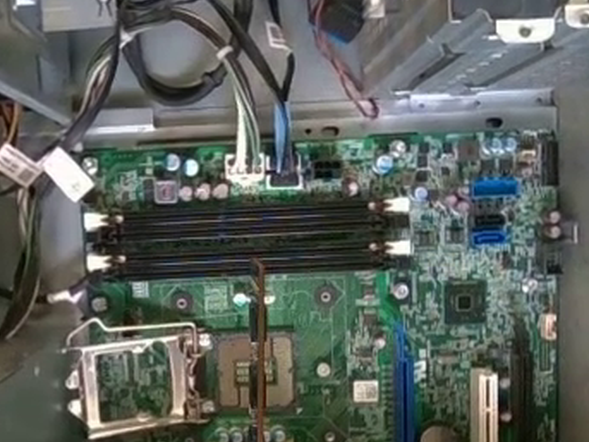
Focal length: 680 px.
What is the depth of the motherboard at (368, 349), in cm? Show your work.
Physical span ≈ 23.1 cm
Edge pixels: (110, 343), (555, 355)
Span in the image = √((555 - 110)² + (355 - 343)²) = 445 px
Depth = focal length · physical span / span in the image = 680 · 23.1 / 445 = 35.3 cm
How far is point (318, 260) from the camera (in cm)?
34.6
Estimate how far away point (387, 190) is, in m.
0.345
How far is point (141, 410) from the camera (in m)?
0.360
